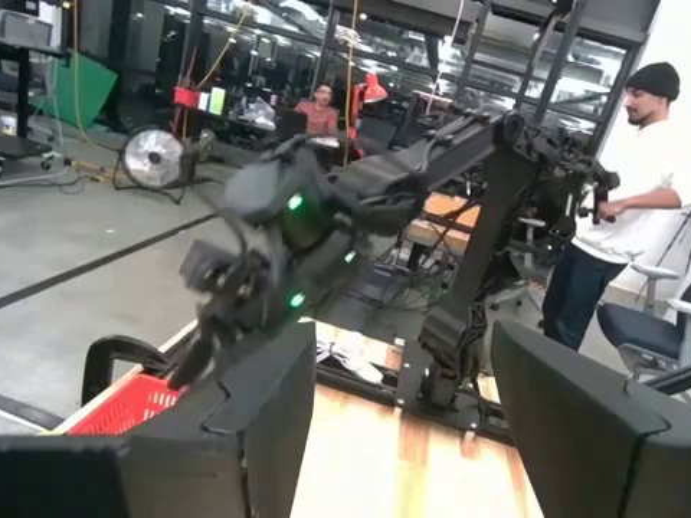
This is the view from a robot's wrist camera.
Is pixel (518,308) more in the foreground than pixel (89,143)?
Yes
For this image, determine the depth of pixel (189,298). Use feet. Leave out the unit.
8.5
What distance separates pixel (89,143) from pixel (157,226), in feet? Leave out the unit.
5.8
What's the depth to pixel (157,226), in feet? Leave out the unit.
11.3
